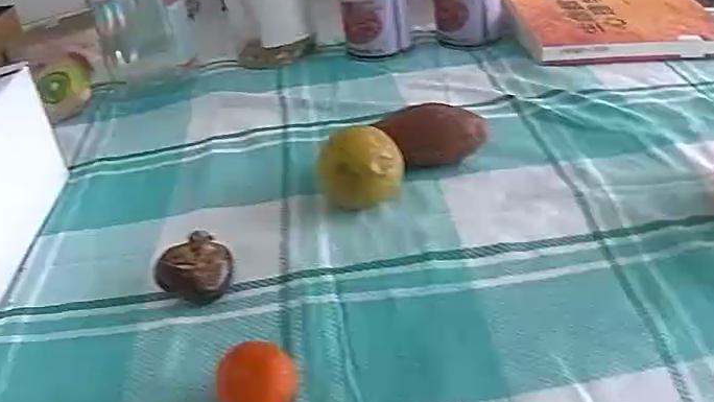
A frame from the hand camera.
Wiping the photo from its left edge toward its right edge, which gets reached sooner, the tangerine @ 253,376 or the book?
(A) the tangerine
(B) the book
(A)
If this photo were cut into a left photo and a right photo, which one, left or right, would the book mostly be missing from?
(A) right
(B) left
(B)
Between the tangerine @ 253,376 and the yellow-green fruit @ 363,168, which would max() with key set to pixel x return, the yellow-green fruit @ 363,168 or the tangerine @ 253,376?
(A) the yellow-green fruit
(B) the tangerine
(A)
